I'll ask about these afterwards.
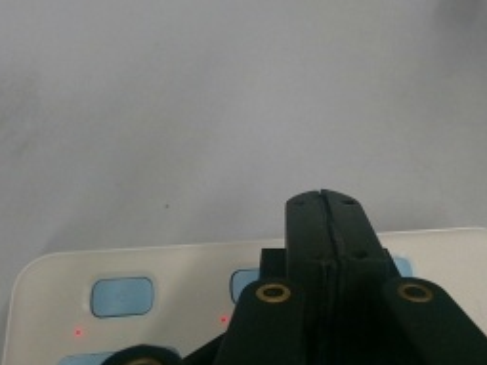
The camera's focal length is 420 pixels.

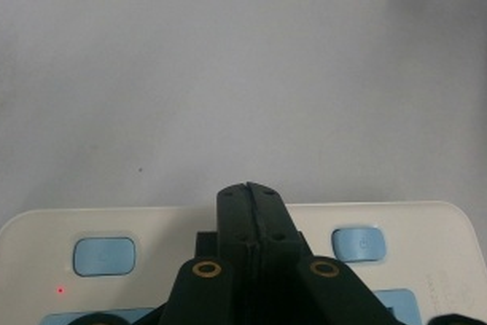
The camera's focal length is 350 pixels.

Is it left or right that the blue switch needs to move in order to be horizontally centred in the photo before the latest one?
right
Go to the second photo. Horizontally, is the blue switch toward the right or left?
right
